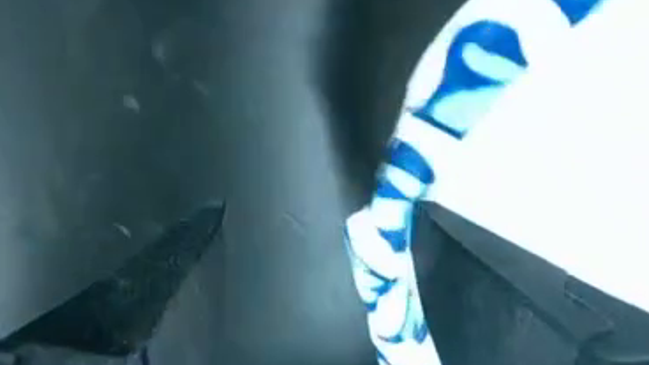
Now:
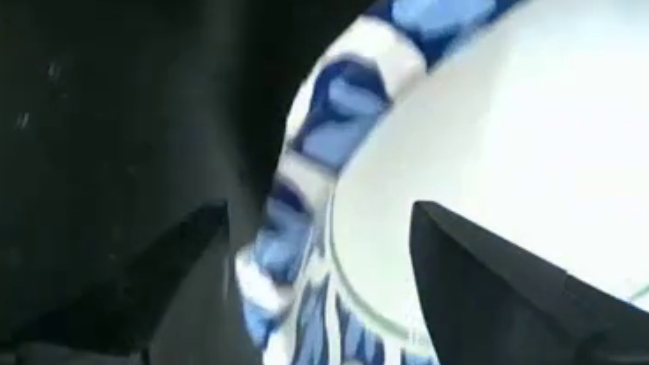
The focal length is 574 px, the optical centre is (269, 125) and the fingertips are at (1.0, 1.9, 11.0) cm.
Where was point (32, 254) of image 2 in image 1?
[137, 229]
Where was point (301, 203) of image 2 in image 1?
[420, 169]
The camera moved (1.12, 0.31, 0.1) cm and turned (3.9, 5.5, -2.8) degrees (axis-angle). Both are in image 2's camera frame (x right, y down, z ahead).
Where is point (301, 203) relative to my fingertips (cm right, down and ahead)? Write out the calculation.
In image 1: (420, 169)
Lens distortion: small
Without the rotation = (420, 169) rotated by (-3.9, -5.5, 2.8) degrees = (360, 213)
Disparity in x = 360 - 301 = 59 px
Pixels from centre = 360 - 269 = 91 px
Depth = (focal length · move right - pixels from centre · move ahead) / disparity = (574 · 1.12 - 91 · 0.1) / 59 = (642.88 - 9.1) / 59 = 633.78 / 59 = 10.7 cm
Right of the camera = (x - centre x) · depth / focal length = (301 - 269) · 10.7 / 574 = 0.6 cm
Down from the camera = (y - centre y) · depth / focal length = (203 - 125) · 10.7 / 574 = 1.5 cm
Offset = (right, down, depth) - fingertips = (0.6, 1.5, 10.7) - (1.0, 1.9, 11.0) = (-0.4, -0.4, -0.3) cm
Would the fingertips close on that exact spot? yes
